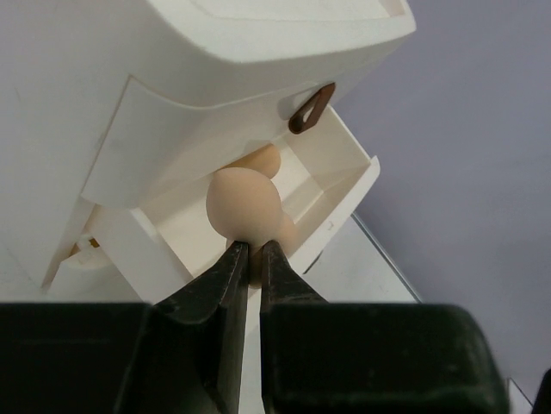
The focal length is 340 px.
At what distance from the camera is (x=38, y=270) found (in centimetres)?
23.5

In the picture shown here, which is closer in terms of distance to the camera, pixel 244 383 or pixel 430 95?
pixel 244 383

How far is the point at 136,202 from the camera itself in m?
0.159

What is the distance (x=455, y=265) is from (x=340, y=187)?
34.2cm

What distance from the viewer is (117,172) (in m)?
0.135

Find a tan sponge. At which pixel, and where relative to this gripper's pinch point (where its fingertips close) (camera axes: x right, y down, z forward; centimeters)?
[245,208], offset (-0.4, -1.8, -1.4)

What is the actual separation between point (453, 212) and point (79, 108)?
538 mm

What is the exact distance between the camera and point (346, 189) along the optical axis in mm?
305

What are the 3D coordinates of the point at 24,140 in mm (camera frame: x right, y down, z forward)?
(-114, -33, 155)

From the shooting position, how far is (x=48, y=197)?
0.557 feet

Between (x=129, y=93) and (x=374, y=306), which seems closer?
(x=374, y=306)

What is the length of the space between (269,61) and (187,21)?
0.100 feet

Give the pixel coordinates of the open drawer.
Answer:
(344, 185)

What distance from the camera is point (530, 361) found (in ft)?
1.861

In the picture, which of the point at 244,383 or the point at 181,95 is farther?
the point at 244,383

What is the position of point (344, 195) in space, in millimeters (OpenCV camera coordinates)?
(64, -13, 287)

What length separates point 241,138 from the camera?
0.181 metres

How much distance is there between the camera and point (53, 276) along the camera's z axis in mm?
242

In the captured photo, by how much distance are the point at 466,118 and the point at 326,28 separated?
39.3 cm
